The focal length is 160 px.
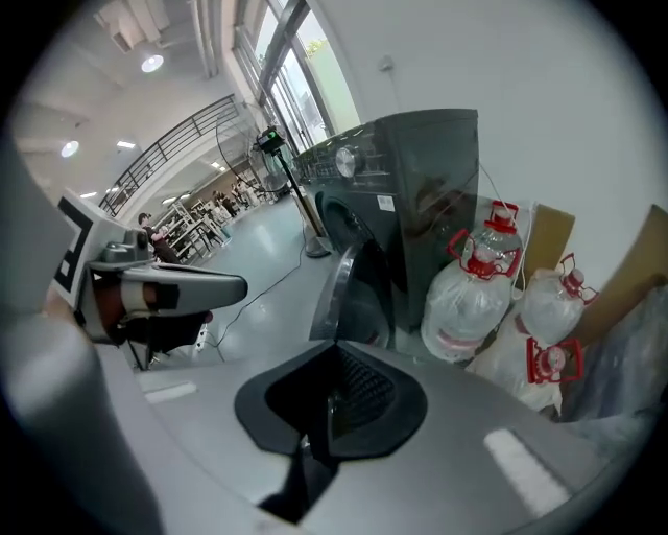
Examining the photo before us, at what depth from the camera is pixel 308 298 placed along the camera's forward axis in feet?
3.785

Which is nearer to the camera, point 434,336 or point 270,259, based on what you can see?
point 434,336

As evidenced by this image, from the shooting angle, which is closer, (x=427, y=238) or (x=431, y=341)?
(x=427, y=238)

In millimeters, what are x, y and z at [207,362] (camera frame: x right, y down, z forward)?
(-1098, 837, 978)

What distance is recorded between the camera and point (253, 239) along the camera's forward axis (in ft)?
8.193

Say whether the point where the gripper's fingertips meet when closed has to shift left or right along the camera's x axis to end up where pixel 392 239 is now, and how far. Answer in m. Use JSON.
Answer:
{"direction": "right", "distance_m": 0.139}

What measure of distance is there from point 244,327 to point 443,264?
1.416m

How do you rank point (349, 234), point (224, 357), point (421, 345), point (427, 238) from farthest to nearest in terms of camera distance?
point (224, 357)
point (349, 234)
point (421, 345)
point (427, 238)

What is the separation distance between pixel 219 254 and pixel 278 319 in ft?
8.376

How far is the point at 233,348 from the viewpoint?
102.5 cm

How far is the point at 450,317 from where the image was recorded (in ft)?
1.200

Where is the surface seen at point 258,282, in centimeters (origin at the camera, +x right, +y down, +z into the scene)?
(-81.7, 19.9, 153.9)

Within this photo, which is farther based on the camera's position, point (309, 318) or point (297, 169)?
point (309, 318)

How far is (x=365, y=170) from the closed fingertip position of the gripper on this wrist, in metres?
0.297

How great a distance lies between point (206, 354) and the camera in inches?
40.89

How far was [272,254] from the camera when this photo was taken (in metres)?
1.855

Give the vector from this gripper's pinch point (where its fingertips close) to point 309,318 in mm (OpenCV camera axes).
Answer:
(-176, 319, 922)

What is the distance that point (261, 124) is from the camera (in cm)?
282.2

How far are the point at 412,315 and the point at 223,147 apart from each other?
233.12 inches

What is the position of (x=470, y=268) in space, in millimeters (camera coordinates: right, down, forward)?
(342, 11, 330)

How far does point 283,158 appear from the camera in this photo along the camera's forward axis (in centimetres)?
103.1

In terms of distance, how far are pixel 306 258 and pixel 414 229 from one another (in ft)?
4.243

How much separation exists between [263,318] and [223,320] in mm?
544

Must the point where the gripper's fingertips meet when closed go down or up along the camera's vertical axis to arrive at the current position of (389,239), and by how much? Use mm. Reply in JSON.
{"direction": "up", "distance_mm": 111}

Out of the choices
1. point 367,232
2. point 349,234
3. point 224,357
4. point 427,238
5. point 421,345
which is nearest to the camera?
point 427,238

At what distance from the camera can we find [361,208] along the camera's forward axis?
382 mm

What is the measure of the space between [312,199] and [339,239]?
24.9 cm
